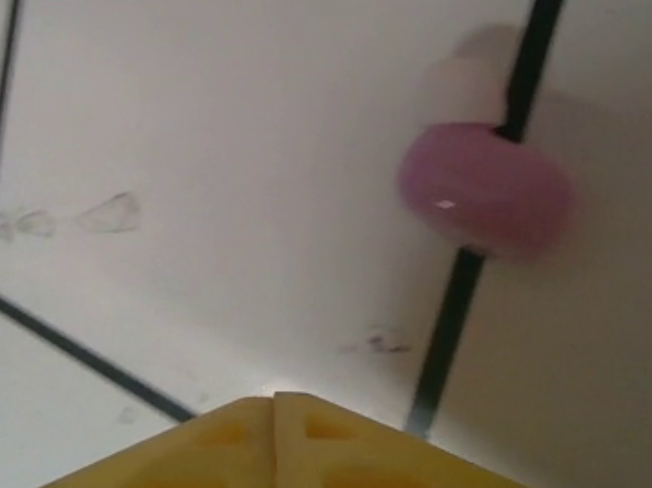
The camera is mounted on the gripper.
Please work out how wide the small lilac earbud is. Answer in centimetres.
1.6 cm

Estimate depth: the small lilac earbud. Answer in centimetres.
9.3 cm

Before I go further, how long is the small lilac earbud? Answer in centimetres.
2.6 cm

